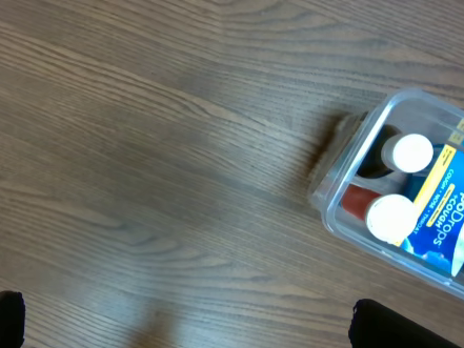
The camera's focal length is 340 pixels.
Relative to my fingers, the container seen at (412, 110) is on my right.
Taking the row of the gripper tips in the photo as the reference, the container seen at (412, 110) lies above it.
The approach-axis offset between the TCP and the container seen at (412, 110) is 21.7 centimeters.
